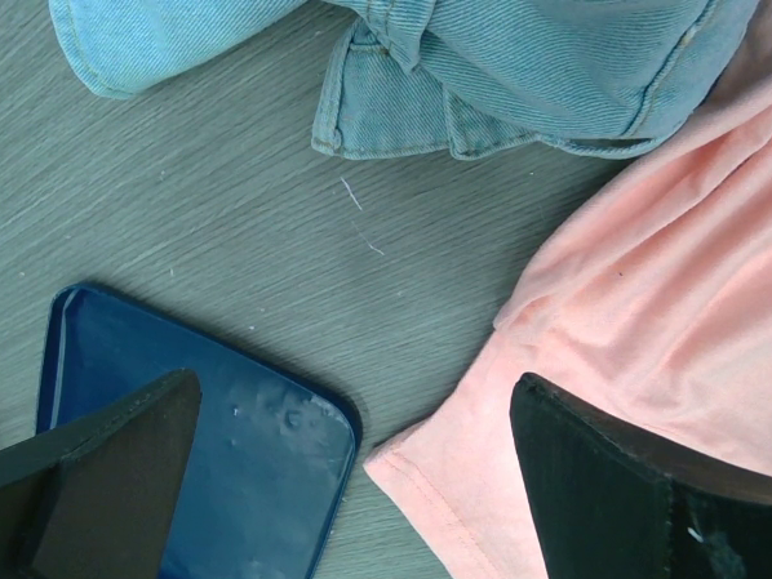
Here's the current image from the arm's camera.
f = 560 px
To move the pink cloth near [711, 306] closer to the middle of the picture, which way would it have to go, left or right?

Left.

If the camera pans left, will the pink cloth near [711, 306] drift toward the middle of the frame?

No.

